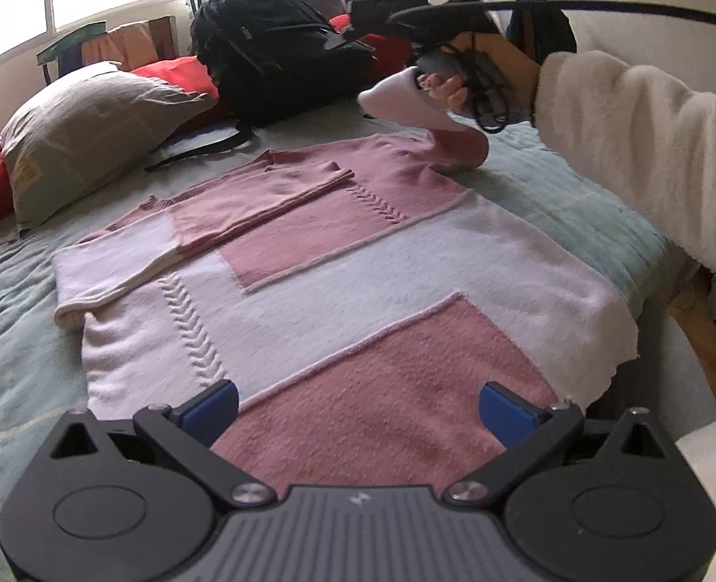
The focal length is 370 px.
Range to point (x=404, y=326) in meters? 0.267
Range to point (x=470, y=1) in meters? 0.259
Range to point (x=151, y=179) in meters? 0.532
Range to point (x=252, y=439) in meters? 0.201
Range to point (x=572, y=364) in meters? 0.252
Range to point (x=282, y=401) in meters? 0.221
In this picture, how far from the camera is point (x=443, y=442) in meters? 0.205
From point (x=572, y=364), how far is point (x=151, y=179) in meters? 0.633
